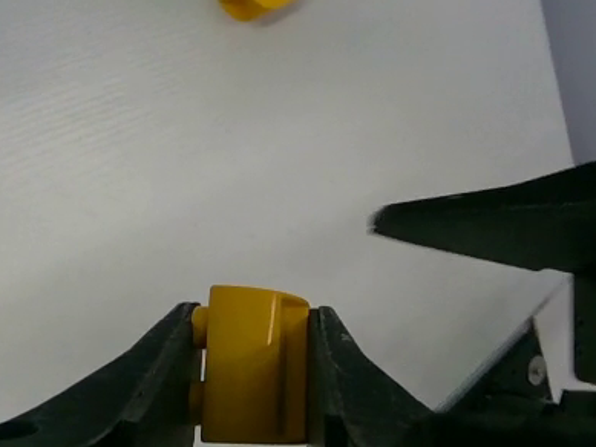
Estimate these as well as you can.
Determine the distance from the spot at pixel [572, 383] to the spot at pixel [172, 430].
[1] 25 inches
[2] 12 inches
[1] 25 inches
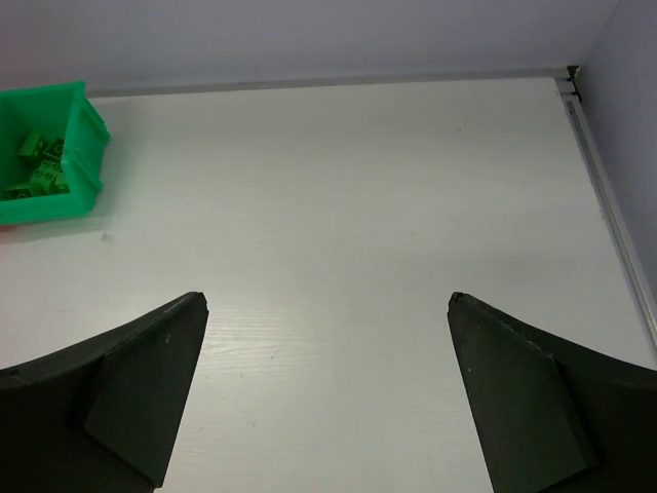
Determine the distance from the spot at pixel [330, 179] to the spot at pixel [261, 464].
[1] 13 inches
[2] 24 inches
[1] 13 inches
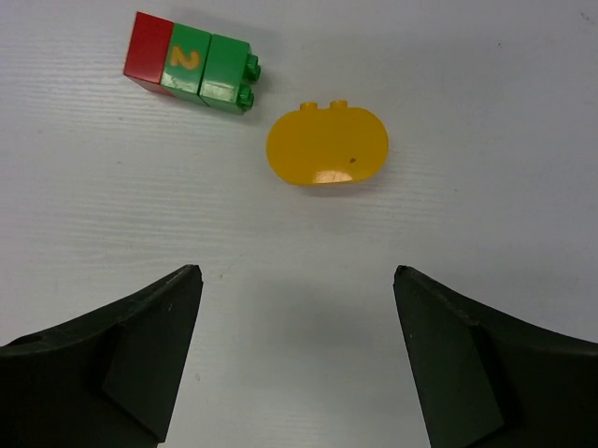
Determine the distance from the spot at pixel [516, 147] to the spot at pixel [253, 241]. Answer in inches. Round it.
7 inches
